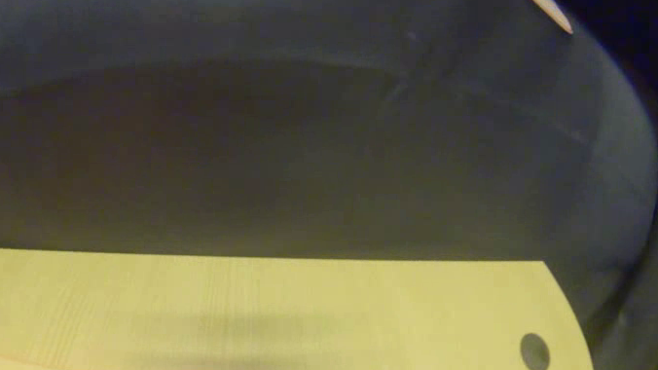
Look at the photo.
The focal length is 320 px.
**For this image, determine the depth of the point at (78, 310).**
Approximately 213 mm

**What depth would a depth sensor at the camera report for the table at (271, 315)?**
Approximately 276 mm

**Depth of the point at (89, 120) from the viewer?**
Approximately 206 mm

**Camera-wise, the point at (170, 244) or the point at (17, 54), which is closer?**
The point at (17, 54)

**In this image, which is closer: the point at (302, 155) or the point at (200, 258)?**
The point at (302, 155)

